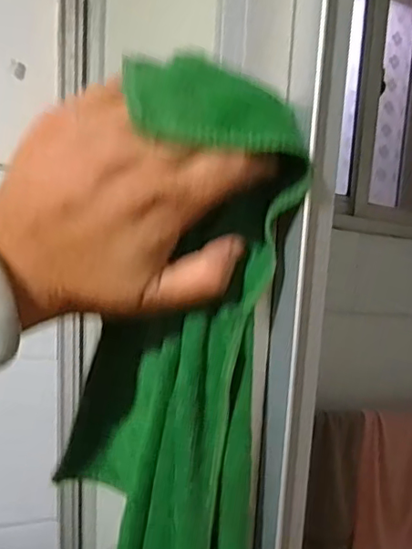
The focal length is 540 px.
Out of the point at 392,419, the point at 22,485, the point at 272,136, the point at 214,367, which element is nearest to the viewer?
the point at 272,136

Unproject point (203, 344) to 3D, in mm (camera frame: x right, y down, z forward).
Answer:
(0, 40, 301)

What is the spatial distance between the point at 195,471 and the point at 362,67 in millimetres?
1125

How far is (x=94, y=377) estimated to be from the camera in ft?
1.100

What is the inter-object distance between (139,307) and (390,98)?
1.171 metres

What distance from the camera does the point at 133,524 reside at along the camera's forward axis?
0.317 meters

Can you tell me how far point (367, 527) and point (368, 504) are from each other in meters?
0.055

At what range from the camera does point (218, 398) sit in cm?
29.8

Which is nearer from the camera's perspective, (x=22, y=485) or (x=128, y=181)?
(x=128, y=181)

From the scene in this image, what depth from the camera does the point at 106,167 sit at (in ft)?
0.901

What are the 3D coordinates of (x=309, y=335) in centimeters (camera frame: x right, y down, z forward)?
(6.0, 3.5, 30.4)

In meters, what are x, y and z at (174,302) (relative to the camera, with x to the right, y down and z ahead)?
(-0.014, 0.016, 0.287)

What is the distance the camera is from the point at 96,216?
272 mm

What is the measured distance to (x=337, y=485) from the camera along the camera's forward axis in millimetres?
1070

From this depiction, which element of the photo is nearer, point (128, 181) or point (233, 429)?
point (128, 181)

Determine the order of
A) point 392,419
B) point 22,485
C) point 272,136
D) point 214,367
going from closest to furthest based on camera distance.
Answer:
point 272,136 < point 214,367 < point 22,485 < point 392,419

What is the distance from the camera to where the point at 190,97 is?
27.5cm

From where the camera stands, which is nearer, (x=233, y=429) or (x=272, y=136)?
(x=272, y=136)

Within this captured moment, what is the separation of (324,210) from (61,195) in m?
0.132

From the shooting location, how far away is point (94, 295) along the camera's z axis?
0.279m

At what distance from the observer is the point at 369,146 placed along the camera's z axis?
120.2 cm

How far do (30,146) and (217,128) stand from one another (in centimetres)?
8.6

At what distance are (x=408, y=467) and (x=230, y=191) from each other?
1097 mm
